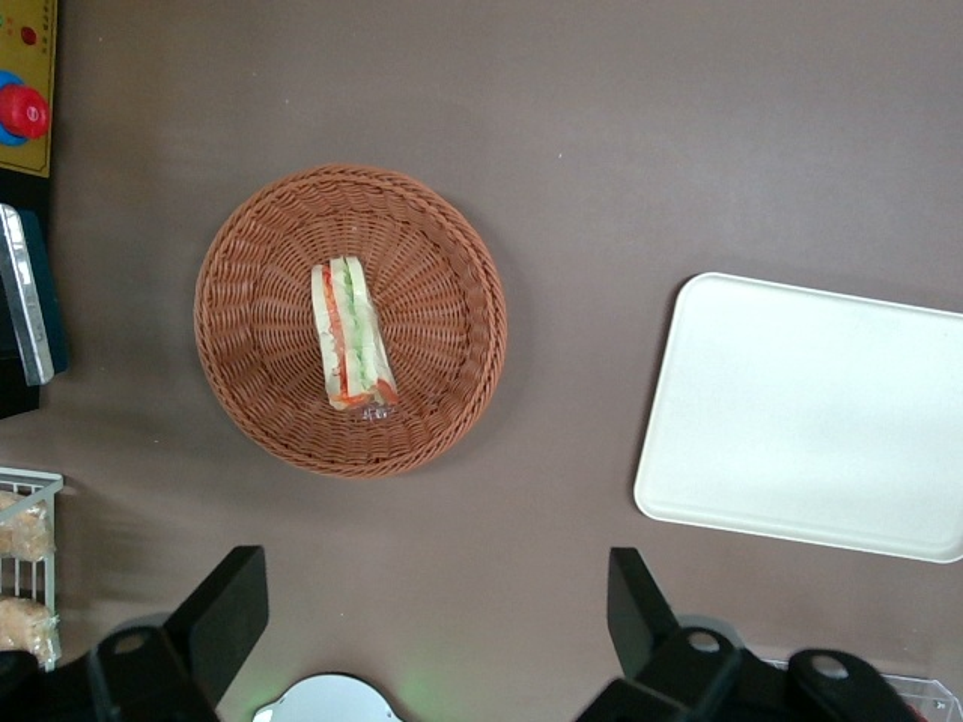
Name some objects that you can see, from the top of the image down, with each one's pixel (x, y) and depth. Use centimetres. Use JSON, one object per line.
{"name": "brown wicker basket", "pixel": [435, 286], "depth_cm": 57.1}
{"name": "wrapped sandwich", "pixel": [358, 375], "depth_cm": 49.1}
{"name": "white rectangular tray", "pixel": [781, 411], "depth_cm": 60.2}
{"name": "white wire rack", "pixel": [36, 581], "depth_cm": 65.1}

